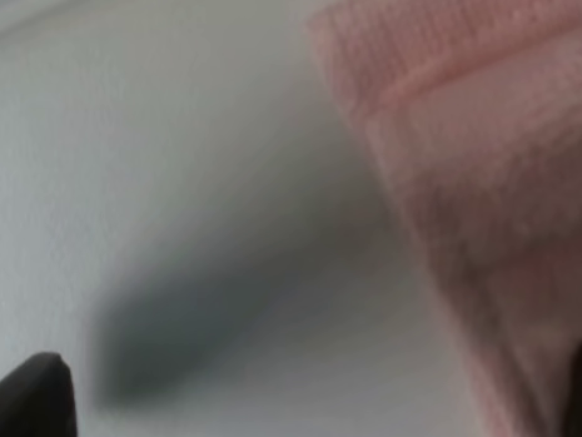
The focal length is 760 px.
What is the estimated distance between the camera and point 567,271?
4.30 inches

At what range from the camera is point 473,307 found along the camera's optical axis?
112 millimetres

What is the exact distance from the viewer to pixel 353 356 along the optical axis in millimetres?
123

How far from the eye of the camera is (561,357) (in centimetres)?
11.0

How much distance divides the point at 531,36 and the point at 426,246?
0.034 metres

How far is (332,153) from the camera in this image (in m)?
0.116

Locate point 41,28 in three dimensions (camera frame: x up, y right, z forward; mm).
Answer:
(29, -38, 115)

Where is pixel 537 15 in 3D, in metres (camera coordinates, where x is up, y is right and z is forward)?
(0.029, 0.035, 0.108)

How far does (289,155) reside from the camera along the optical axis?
11.7 centimetres

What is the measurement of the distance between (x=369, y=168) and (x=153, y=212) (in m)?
0.035

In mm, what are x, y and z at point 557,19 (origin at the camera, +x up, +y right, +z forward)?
(28, 38, 108)

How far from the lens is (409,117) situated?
11.1 cm

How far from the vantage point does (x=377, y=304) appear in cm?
12.1

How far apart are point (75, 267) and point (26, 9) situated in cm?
4.1

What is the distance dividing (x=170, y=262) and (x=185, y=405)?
0.080 feet

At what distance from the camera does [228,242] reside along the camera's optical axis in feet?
0.395

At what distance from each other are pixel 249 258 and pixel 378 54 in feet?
0.123

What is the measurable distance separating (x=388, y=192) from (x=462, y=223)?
0.038ft
